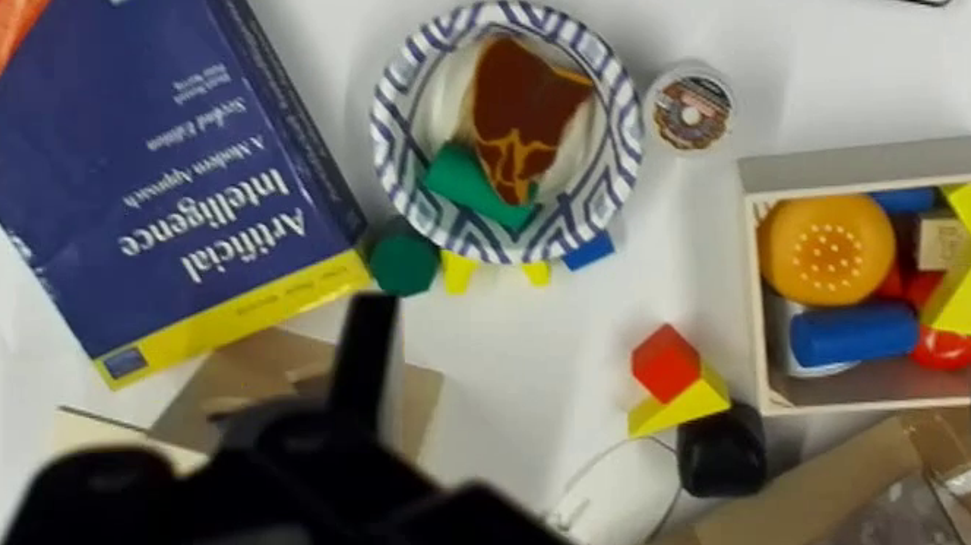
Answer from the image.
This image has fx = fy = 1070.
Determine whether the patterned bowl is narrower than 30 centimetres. Yes
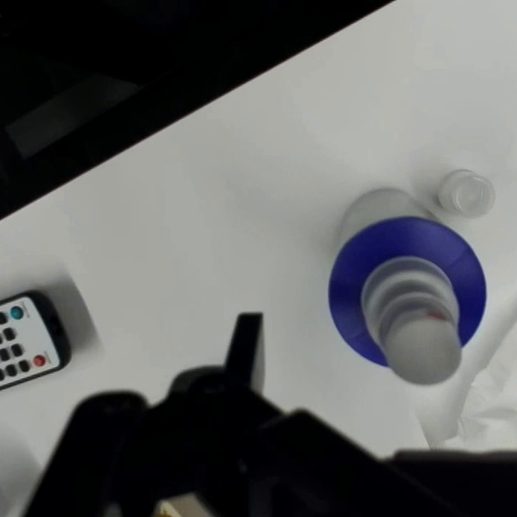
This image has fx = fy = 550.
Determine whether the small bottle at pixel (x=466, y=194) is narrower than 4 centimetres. Yes
